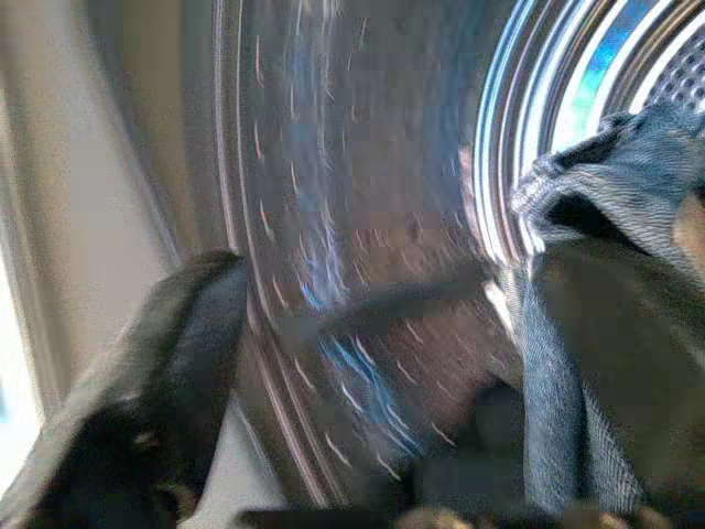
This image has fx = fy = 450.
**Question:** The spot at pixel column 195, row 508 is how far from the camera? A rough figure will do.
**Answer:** 7 cm

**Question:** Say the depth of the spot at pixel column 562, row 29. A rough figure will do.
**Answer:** 46 cm

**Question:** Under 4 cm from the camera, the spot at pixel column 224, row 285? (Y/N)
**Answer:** N

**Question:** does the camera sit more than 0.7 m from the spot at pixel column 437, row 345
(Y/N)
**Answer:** N

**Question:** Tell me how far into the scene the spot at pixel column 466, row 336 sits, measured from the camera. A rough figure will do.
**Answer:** 43 cm

